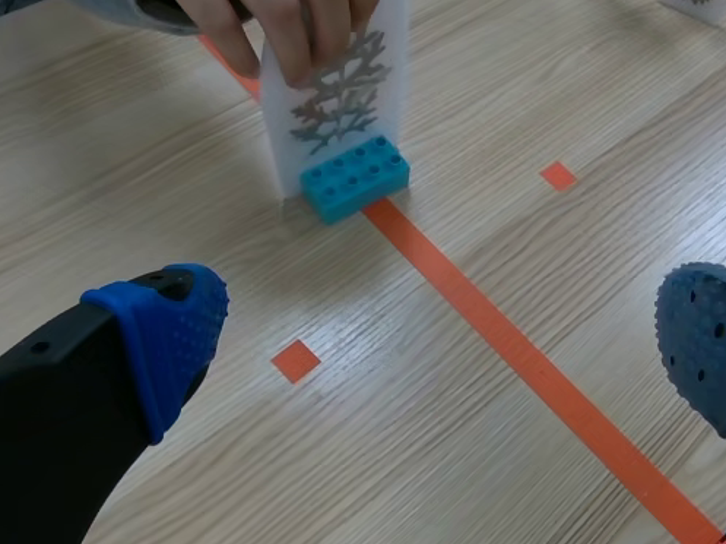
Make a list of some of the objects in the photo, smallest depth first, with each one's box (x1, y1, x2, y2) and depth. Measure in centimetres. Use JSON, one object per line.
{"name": "orange tape square", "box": [272, 339, 320, 383], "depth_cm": 31.9}
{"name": "blue toy brick", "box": [301, 137, 410, 224], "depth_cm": 35.5}
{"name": "orange tape square", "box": [540, 162, 577, 192], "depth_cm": 39.6}

